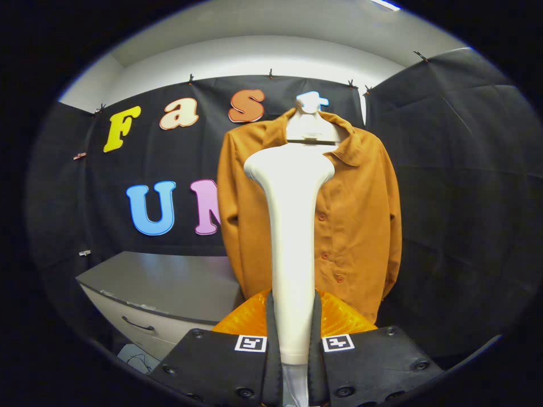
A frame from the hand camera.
Question: how far away is the point at x=437, y=199 from the camera in this shot
[centimetres] Roughly is fine.
Answer: Approximately 55 centimetres.

Question: If you measured straight from the point at x=423, y=125 to the white garment steamer seen at x=291, y=226 with a ruler, what would you get? [centimetres] Roughly is fine.
Answer: Approximately 95 centimetres.

Question: What's the range from the camera to the orange-brown buttoned shirt seen at x=359, y=215? [centimetres] Roughly is fine.
Answer: Approximately 41 centimetres.

Question: I want to know how far the point at x=423, y=125 is from the camera. [centimetres] Roughly is fine.
Answer: Approximately 58 centimetres.

